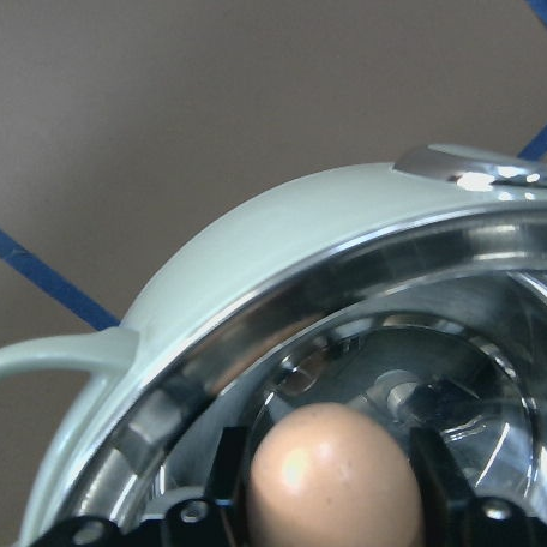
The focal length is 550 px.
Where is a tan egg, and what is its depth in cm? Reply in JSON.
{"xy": [331, 484], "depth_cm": 12.9}
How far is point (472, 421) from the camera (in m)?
0.242
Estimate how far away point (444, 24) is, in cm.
24.1
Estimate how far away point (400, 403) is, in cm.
23.6
